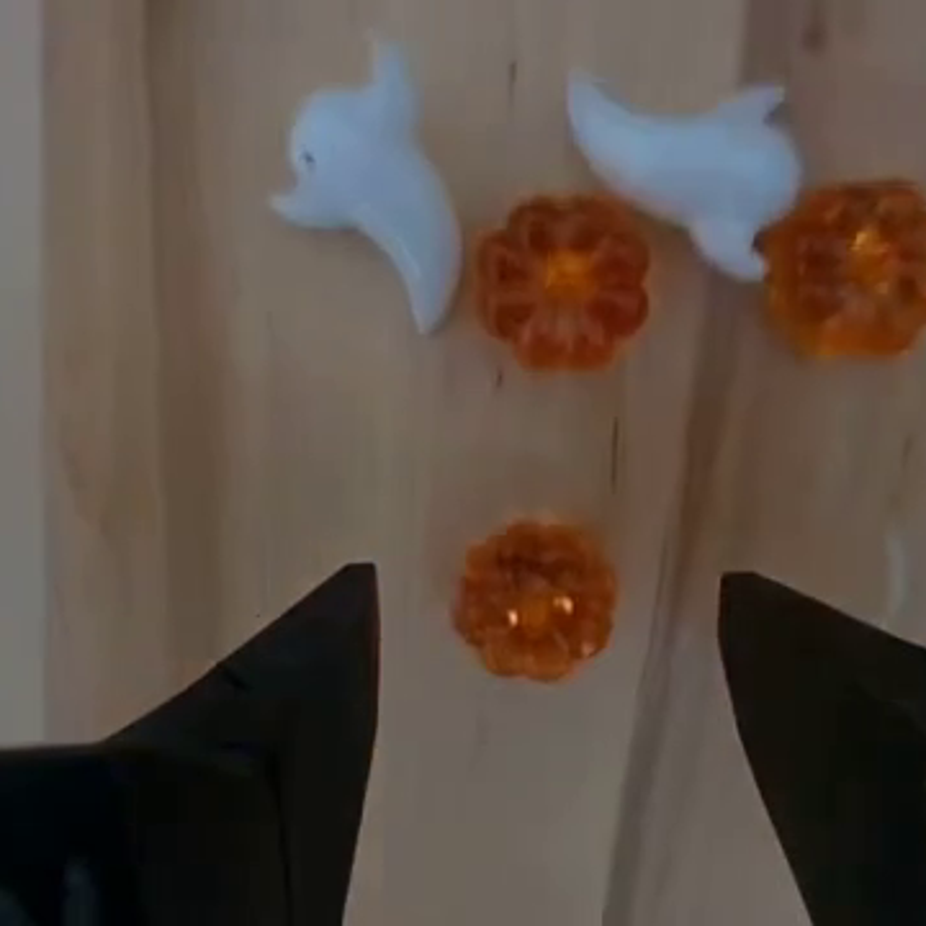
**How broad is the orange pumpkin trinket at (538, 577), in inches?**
0.9

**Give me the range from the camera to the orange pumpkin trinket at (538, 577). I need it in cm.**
11.9

